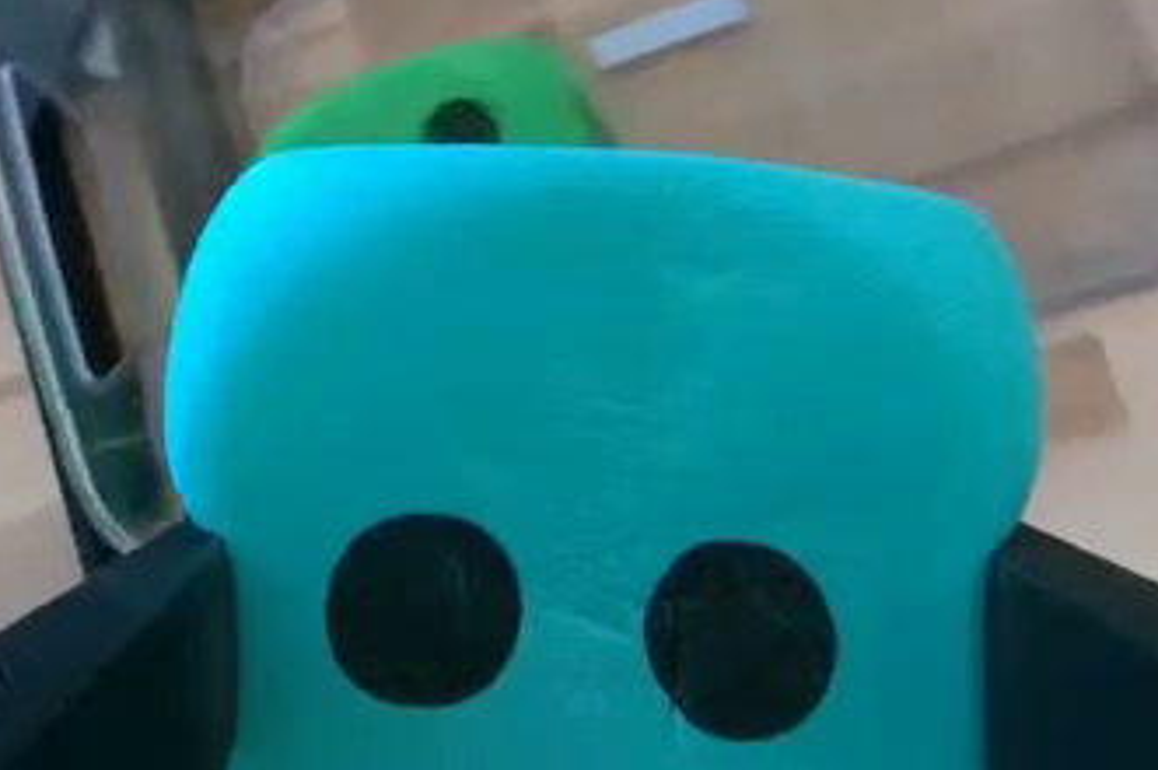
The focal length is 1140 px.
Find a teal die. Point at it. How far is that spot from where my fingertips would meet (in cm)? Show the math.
Where the fingertips would meet: at (605, 548), depth ≈ 11.0 cm
Teal die: at (592, 551), depth ≈ 9.4 cm
Forward = object depth − fingertip depth = 9.4 − 11.0 = -1.6 cm
Right of the fingertips ≈ -0.2 cm
Down from the fingertips ≈ -0.2 cm
Straight-line distance = √(forward² + right² + down²) = √((-1.6)² + (-0.2)² + (-0.2)²) = 1.6 cm
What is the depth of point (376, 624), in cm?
9.5
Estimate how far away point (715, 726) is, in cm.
9.4
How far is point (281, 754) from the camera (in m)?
0.096
